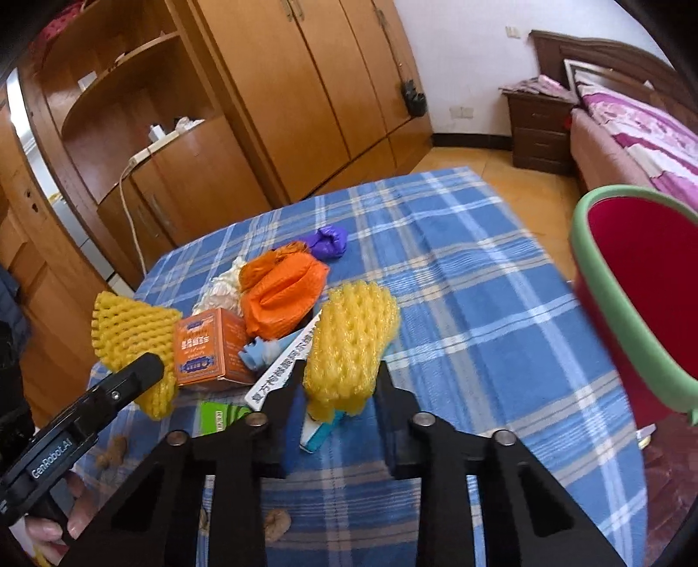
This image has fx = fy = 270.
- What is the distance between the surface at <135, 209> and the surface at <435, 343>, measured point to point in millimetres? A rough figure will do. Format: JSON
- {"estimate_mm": 890}
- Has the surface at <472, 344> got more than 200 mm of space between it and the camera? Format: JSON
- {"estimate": false}
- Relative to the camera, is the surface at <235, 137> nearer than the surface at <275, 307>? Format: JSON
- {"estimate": false}
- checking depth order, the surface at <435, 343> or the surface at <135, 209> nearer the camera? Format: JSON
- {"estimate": "surface at <435, 343>"}
